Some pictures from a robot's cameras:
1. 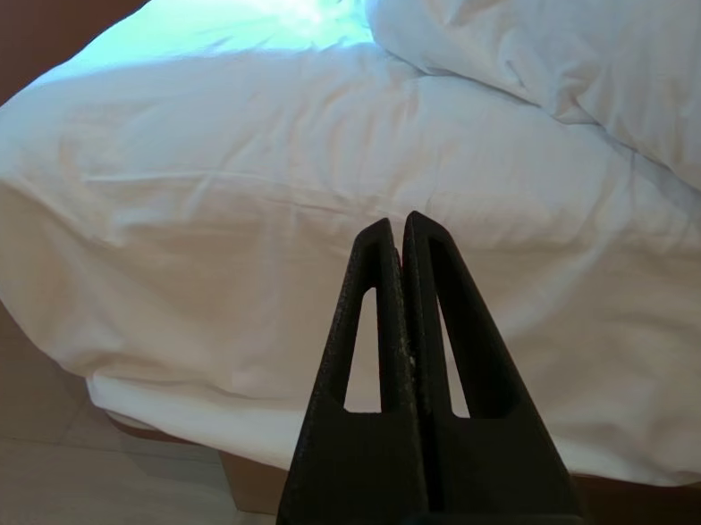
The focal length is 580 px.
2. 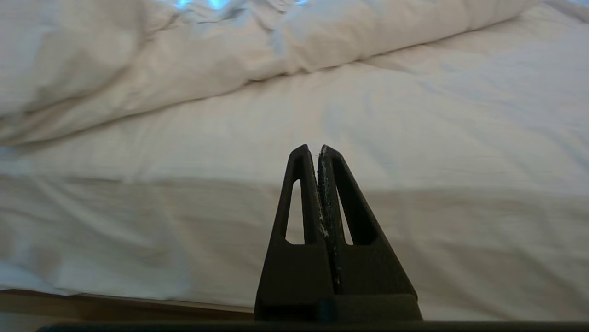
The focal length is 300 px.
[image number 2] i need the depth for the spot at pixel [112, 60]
Around 0.355 meters.

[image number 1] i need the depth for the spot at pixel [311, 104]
Around 0.464 meters.

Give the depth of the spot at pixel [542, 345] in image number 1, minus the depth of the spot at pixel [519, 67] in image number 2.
-0.075 meters.

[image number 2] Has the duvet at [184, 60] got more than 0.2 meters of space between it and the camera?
Yes.

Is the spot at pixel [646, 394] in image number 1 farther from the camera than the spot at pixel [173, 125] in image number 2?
Yes.

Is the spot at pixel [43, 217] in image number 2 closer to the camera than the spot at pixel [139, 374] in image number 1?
Yes.

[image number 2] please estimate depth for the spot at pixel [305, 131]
Around 0.368 meters.

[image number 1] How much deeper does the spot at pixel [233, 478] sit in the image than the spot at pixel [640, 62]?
Around 0.365 meters.

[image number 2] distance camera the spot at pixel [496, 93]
Around 0.423 meters.

